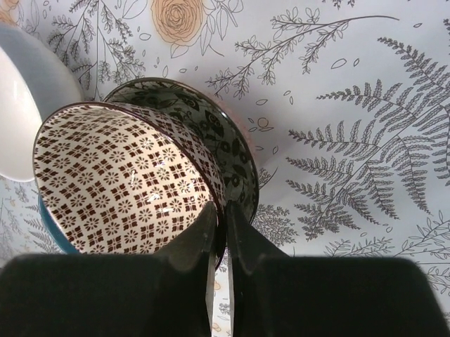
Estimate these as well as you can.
Query: fingertips to the white bowl near <38, 84>, forward component along the gripper's axis only?
[1] 5.2cm
[2] 15.3cm
[3] 7.5cm
[4] 10.7cm
Result: [3]
Query: How far should the hand move laterally to line up with the white bowl near <38, 84>?
[1] 12.0cm to the left
[2] 12.0cm to the right
Result: [1]
